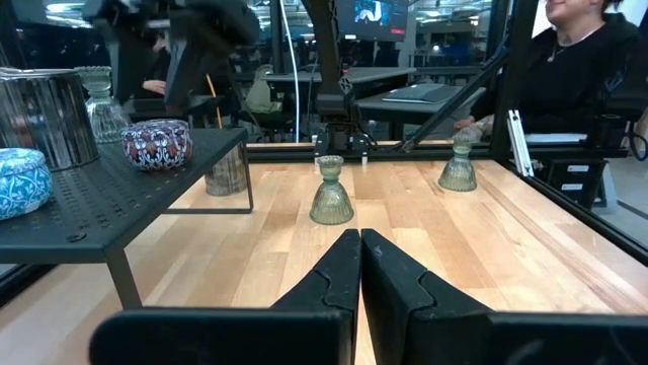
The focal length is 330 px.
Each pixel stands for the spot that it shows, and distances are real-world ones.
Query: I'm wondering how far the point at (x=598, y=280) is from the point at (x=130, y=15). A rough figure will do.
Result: 58 cm
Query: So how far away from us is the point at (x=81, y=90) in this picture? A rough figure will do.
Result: 34 cm
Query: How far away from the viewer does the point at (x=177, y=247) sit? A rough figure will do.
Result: 45 cm
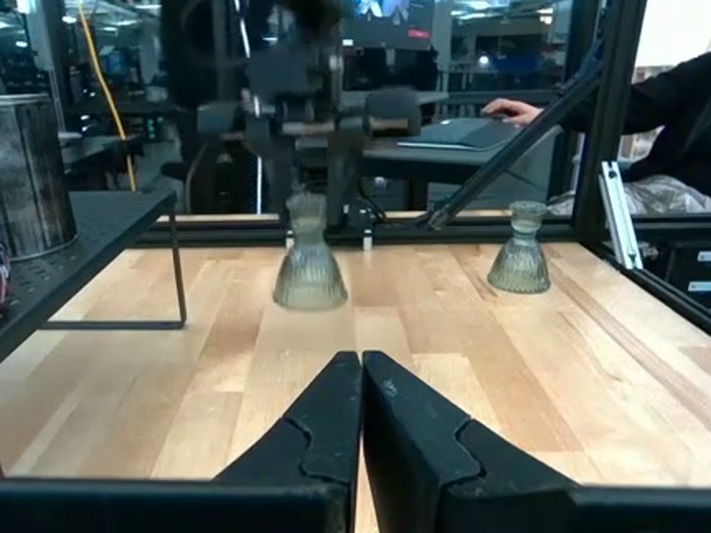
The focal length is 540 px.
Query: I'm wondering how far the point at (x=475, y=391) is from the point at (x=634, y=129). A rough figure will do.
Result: 90 cm
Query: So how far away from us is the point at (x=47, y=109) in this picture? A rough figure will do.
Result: 31 cm
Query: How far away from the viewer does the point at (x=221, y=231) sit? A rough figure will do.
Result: 76 cm
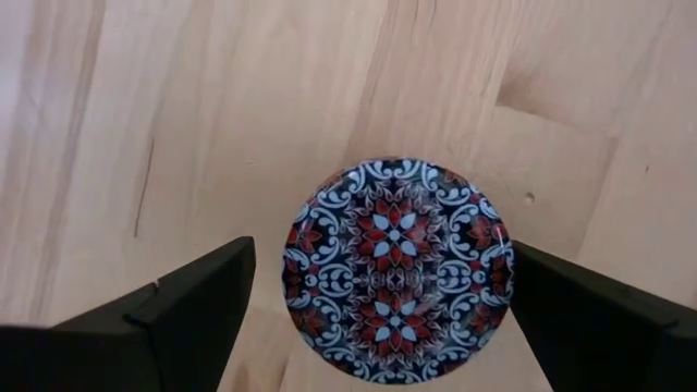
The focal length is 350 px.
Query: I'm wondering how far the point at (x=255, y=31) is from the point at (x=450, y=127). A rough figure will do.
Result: 8 cm
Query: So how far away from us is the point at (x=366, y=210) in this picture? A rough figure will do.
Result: 9 cm
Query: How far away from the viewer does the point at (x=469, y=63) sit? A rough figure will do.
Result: 12 cm
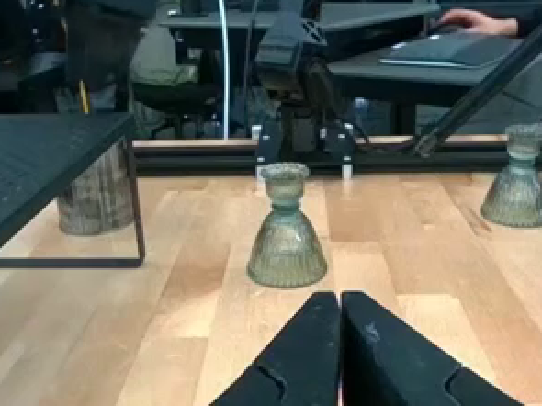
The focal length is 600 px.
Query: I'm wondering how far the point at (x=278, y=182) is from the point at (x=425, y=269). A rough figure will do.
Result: 15 cm
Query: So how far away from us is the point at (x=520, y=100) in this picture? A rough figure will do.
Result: 82 cm
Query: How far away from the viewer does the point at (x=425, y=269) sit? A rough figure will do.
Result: 52 cm
